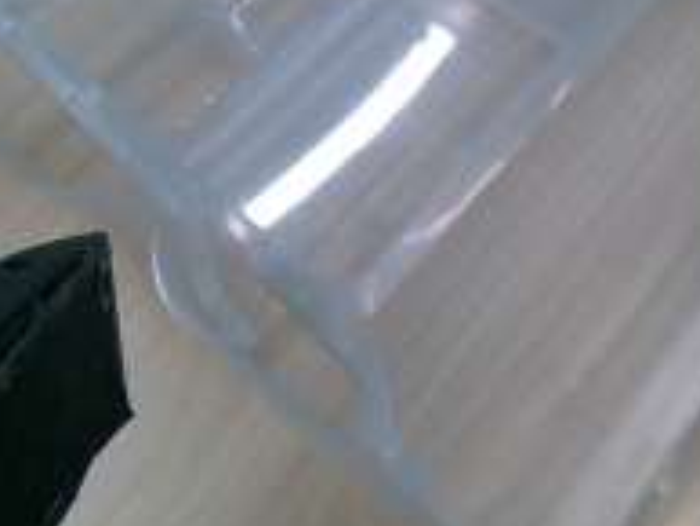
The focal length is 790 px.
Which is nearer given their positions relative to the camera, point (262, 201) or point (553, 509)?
point (553, 509)

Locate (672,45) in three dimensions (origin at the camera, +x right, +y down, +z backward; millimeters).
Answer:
(143, -96, -333)

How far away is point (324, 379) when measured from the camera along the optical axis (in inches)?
11.38

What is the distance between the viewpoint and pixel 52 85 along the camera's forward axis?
337mm

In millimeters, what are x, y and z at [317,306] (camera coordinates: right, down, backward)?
(-11, 16, -299)

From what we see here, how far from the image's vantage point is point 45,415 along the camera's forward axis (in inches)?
3.19

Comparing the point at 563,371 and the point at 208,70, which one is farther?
the point at 208,70

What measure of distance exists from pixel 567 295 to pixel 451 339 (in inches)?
1.87

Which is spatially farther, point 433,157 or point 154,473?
point 433,157

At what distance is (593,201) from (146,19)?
0.685ft

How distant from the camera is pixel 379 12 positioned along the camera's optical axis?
0.35 metres

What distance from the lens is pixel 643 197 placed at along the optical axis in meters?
0.31

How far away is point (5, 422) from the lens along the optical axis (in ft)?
0.24

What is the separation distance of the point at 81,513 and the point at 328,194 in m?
0.14

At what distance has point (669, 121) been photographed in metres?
0.32

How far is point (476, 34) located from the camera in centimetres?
34.0

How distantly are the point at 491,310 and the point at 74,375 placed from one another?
0.735ft

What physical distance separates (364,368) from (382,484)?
41 mm

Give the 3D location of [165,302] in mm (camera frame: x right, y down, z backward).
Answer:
(-68, 15, -304)

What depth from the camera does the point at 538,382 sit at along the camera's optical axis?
11.15 inches
